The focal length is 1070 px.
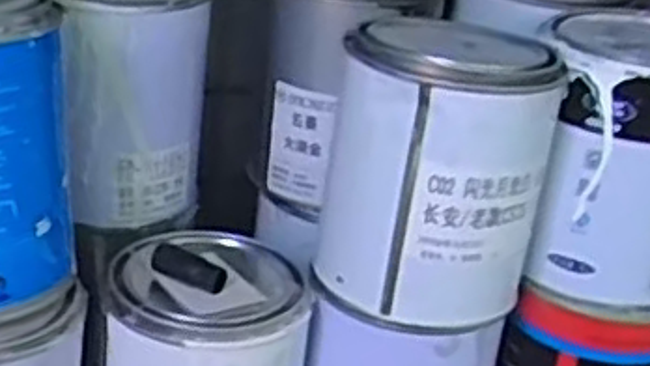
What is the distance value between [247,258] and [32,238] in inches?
5.25

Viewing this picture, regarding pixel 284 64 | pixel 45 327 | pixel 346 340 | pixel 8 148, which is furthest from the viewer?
pixel 284 64

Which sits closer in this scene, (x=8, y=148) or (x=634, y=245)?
(x=8, y=148)

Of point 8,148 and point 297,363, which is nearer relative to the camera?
point 8,148

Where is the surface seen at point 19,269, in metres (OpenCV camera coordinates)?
(-0.136, 0.039, 0.470)

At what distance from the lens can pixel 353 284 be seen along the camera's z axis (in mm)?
534

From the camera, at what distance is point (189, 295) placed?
1.741 feet

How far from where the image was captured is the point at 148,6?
1.761ft

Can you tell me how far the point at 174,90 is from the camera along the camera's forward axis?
0.569 m

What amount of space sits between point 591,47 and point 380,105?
0.375 ft

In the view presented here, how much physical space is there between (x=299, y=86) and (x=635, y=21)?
186 mm

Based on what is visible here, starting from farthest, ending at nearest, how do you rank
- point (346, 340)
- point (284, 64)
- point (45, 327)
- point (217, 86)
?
point (217, 86) → point (284, 64) → point (346, 340) → point (45, 327)

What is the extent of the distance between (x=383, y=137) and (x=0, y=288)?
185 millimetres

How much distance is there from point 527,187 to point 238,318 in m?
0.152

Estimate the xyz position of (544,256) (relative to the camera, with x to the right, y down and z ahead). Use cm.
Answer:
(11.5, 3.9, 57.0)

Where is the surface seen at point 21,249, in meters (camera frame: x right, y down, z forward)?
(-0.134, 0.029, 0.467)

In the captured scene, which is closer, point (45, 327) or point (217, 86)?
point (45, 327)

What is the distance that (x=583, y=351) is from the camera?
1.882 feet

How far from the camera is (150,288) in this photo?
542 millimetres

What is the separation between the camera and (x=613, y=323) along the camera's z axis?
564mm

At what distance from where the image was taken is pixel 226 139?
2.464 feet

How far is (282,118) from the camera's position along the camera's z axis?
62.8 cm

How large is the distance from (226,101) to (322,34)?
150 millimetres
